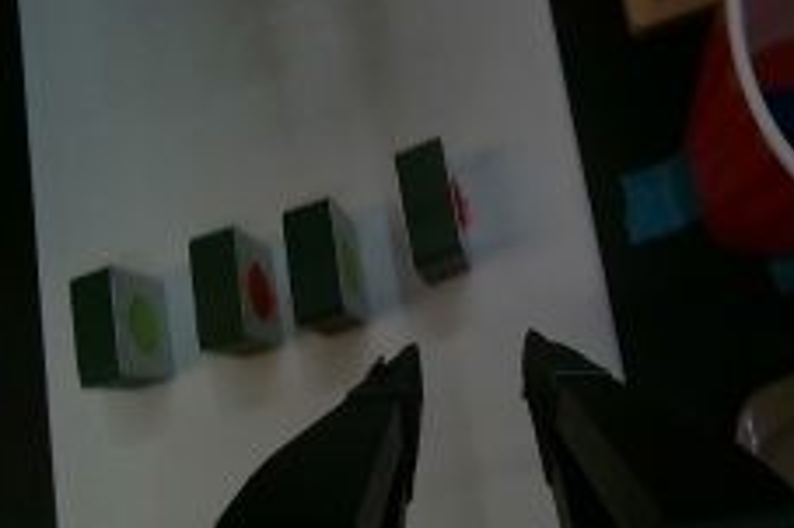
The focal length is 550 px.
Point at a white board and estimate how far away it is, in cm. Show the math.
Position in the image: (253, 61)
Edge pixels: (42, 311), (600, 270)
Apparent span = √((600 - 42)² + (311 - 270)²) = 560 px
True span ≈ 26.9 cm
Distance = focal length · true span / apparent span = 550 · 26.9 / 560 = 26.4 cm
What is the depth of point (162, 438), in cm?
25.4
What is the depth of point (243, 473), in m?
0.248
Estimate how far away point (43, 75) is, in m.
0.281
